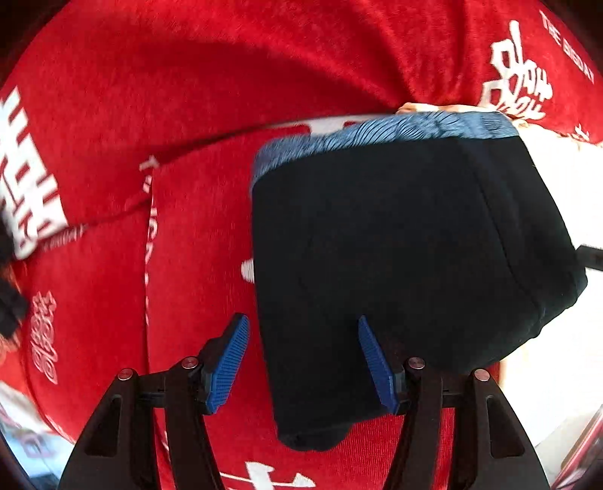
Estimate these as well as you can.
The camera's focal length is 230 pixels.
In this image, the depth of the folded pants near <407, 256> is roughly 12.6 cm.
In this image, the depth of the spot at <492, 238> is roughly 11.5 cm.
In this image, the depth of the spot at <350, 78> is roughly 21.4 cm.
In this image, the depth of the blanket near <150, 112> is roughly 20.3 cm.
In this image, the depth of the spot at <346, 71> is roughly 20.5 cm.
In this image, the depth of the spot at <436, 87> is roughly 21.8 cm.
